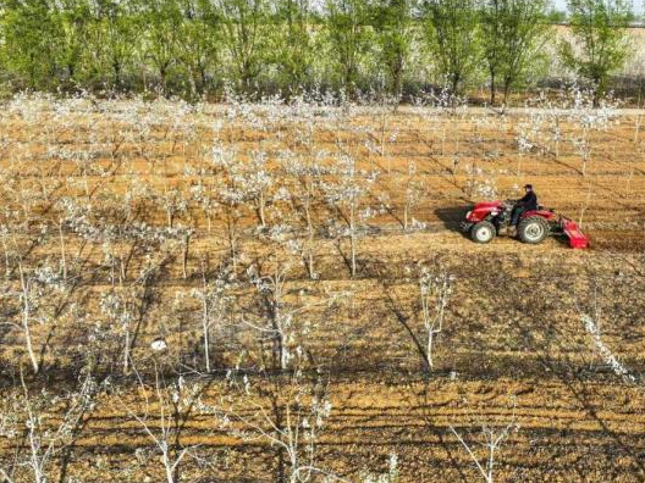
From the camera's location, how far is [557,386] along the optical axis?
35.4 ft

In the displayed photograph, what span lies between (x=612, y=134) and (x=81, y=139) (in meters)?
26.3

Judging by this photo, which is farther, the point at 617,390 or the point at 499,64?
the point at 499,64

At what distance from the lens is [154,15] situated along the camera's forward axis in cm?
3699

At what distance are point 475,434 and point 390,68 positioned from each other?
31.4 metres

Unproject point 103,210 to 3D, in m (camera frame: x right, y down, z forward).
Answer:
(-7.31, -1.04, 20.67)

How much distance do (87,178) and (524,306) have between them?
1768cm

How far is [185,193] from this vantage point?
22117mm

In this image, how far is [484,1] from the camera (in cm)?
3722

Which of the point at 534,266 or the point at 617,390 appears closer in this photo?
the point at 617,390

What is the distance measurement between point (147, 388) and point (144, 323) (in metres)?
2.51

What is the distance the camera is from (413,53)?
37.4 metres

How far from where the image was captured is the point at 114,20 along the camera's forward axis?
3726cm

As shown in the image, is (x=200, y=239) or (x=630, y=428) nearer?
(x=630, y=428)

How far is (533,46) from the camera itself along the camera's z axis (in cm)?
3782

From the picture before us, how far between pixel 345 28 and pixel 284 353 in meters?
29.8

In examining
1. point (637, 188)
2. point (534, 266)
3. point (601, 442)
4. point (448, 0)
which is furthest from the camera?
point (448, 0)

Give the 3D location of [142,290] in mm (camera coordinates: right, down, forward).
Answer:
(-4336, 1194, 14868)

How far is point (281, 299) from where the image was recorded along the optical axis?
14.2 m

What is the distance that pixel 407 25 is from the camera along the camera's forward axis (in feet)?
120

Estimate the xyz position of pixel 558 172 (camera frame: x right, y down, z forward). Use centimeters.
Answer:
(980, -286, 2448)

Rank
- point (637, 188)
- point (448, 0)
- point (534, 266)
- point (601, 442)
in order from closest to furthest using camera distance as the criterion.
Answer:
point (601, 442) < point (534, 266) < point (637, 188) < point (448, 0)

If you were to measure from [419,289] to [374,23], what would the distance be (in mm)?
26740
